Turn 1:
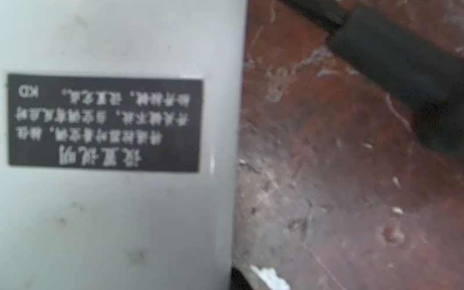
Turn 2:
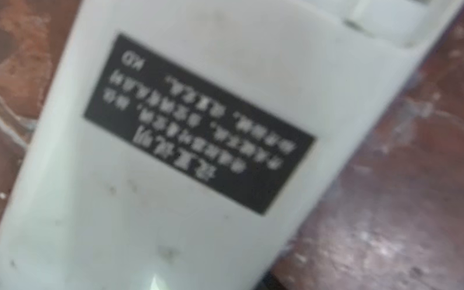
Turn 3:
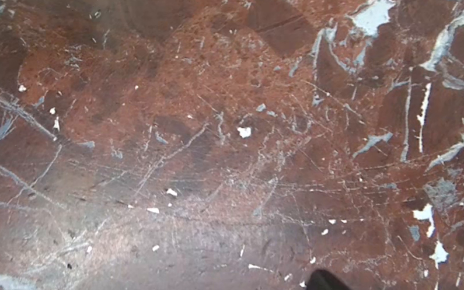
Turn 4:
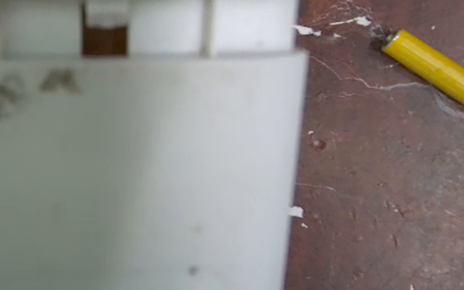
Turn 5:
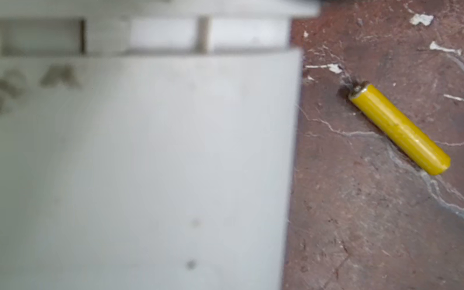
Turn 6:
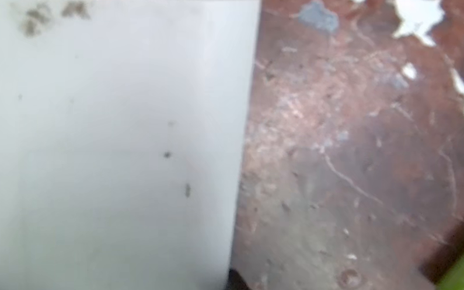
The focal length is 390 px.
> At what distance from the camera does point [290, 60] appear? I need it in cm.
9.2
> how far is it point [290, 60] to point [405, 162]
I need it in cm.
3.6
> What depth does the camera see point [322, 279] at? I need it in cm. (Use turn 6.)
11.7
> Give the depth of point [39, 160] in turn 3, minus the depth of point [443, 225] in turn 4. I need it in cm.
-3.5
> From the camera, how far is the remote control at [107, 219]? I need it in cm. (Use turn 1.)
7.6
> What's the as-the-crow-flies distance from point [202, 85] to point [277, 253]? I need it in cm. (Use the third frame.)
8.8
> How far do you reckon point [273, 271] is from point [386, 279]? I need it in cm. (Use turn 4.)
14.4
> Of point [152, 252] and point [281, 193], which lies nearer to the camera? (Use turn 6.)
point [152, 252]
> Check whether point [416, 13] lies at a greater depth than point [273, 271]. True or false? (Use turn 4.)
true
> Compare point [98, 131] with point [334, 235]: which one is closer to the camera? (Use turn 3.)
point [98, 131]
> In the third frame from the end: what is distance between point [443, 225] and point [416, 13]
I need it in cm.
7.8
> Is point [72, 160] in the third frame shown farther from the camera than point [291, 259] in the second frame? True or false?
true
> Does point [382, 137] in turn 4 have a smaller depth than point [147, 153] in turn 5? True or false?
false
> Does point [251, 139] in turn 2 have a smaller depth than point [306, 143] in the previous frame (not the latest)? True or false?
true
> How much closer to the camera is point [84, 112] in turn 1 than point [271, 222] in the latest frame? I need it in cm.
3.8
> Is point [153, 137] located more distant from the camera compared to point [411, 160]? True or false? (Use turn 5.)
false
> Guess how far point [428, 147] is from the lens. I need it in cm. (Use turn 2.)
9.6
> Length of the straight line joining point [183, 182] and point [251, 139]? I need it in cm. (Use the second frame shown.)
1.4
